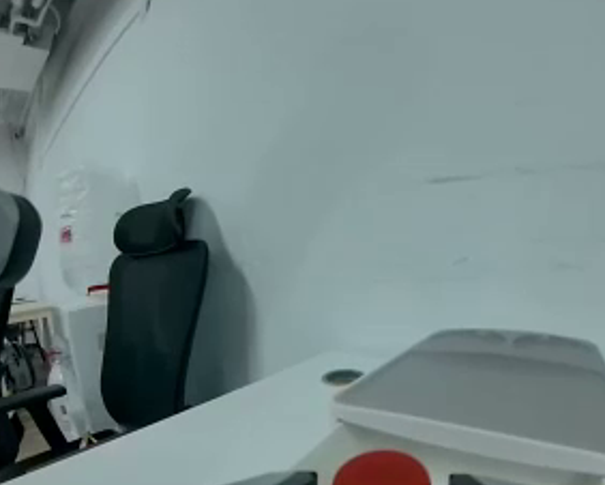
**From the camera, how far is the box near [490, 395]?**
I'd estimate 188 millimeters.

**I want to know how far the surface at [387, 355] is from the camera.**
547 millimeters.

**The surface at [410, 357] closer than the surface at [357, 297]?**
yes

**What's the z-distance of the surface at [468, 131] from the camera?**
About 461 millimeters.

**Give an estimate of the distance between the box near [490, 395] and the surface at [357, 297].**
402 millimeters or so.

